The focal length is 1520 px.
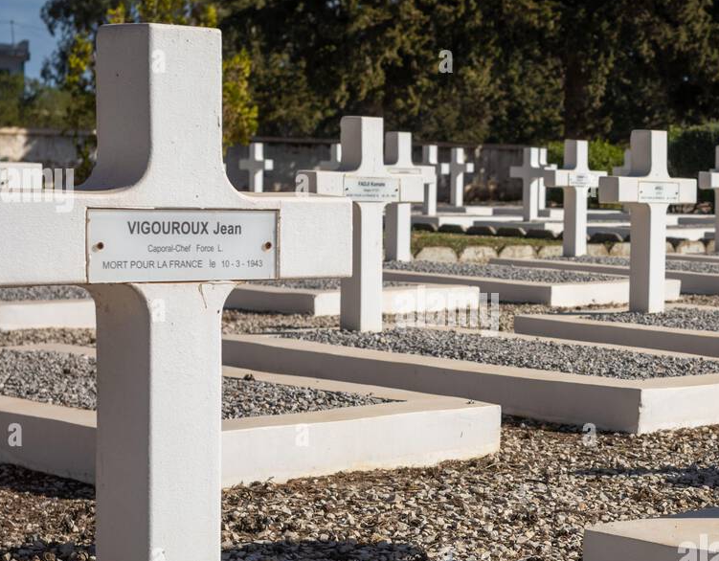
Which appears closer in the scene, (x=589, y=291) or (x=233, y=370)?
(x=233, y=370)

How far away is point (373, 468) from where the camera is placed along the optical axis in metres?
8.48

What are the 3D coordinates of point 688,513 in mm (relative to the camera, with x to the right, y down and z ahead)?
(1420, 1004, 6442)

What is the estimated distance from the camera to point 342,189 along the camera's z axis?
1305cm

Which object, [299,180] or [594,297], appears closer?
[299,180]

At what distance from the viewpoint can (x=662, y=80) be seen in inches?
1627

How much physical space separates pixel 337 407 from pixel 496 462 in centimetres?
100

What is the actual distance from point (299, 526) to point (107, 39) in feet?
10.2

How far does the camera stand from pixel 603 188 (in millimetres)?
14179

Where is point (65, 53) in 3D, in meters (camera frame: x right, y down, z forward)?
(-11.51, -8.90, 60.88)

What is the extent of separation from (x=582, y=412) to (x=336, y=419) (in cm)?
220

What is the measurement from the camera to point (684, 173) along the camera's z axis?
120 ft

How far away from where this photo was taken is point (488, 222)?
1153 inches

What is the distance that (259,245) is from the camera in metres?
4.90

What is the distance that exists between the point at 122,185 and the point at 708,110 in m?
39.0

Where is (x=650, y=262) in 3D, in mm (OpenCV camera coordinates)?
(2769, -171, 14336)

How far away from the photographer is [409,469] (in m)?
8.56

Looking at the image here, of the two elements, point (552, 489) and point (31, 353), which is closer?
point (552, 489)

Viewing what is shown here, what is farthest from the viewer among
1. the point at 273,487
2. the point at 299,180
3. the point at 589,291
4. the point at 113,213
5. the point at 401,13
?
the point at 401,13

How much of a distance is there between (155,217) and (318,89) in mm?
32353

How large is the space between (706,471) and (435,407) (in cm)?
161

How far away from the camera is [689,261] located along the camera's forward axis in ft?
69.2

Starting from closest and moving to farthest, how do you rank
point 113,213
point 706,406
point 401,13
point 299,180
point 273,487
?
1. point 113,213
2. point 273,487
3. point 706,406
4. point 299,180
5. point 401,13
